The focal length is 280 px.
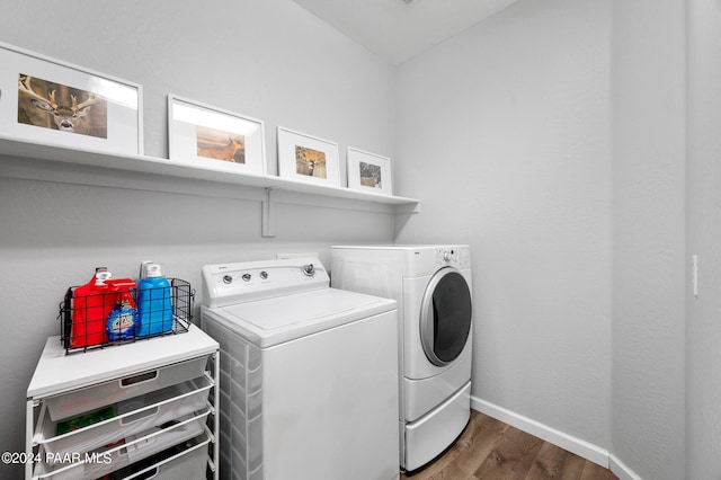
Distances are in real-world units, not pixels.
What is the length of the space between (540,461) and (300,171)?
2.08 meters

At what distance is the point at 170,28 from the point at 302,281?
1.41 m

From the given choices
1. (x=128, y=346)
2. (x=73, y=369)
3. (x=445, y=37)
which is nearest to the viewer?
(x=73, y=369)

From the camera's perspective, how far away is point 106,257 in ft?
3.97

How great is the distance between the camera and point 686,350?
1.08m

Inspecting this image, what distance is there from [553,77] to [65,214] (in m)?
2.48

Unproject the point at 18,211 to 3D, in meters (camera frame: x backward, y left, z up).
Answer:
(-1.05, 1.27, 0.11)

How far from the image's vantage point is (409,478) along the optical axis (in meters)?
1.38

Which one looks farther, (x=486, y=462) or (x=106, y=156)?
(x=486, y=462)

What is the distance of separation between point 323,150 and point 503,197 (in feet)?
4.00

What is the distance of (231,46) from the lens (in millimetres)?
1574

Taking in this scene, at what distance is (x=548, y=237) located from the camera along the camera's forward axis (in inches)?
64.6

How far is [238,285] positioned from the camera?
4.49ft

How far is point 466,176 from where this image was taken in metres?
2.01

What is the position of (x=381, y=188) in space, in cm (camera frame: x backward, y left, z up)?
(-230, -17, 42)

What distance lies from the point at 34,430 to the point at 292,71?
1.98 metres

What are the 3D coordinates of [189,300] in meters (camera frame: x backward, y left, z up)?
(-1.33, 0.80, -0.28)

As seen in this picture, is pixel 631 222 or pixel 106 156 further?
pixel 631 222

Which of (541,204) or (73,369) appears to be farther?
(541,204)

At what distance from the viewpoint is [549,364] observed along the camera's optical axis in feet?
5.38

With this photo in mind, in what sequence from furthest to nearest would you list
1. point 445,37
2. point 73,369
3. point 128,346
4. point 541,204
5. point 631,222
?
1. point 445,37
2. point 541,204
3. point 631,222
4. point 128,346
5. point 73,369

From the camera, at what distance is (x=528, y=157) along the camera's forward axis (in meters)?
1.72

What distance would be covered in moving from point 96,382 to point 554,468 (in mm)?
1967
